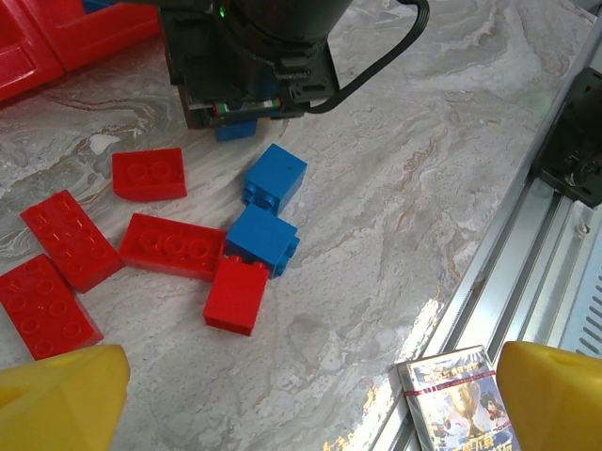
At what distance from the camera does point 403,280 appear? Answer in cm. No need to be exact.
29
I'd like to know how much farther point 398,318 is than the printed card located at 456,395 from where the camera is. Answer in cm. No need to be exact.
4
Need depth of point 423,297 from the camera. Answer in cm. No need to be exact.
28
